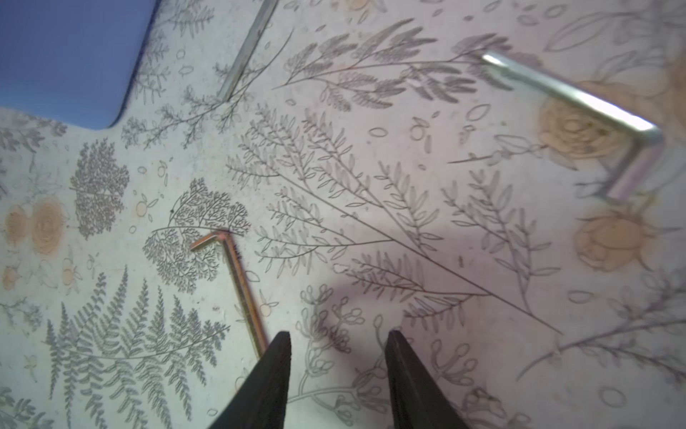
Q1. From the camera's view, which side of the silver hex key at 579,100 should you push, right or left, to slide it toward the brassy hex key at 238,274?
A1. Right.

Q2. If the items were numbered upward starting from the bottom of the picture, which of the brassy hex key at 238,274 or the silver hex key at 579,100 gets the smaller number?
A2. The brassy hex key.

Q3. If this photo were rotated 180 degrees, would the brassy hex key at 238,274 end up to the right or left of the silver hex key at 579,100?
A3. Right.

